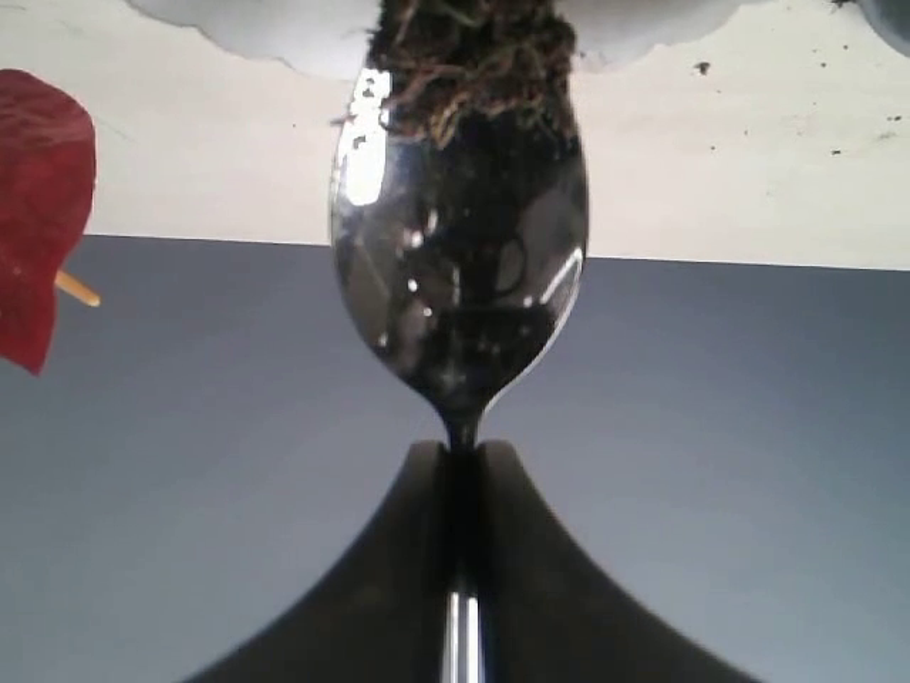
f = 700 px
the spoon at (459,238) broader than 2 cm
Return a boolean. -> true
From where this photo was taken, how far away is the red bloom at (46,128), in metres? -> 0.213 m
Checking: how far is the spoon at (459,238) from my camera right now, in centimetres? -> 10.3 cm
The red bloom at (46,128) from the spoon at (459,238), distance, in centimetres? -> 17.1 cm
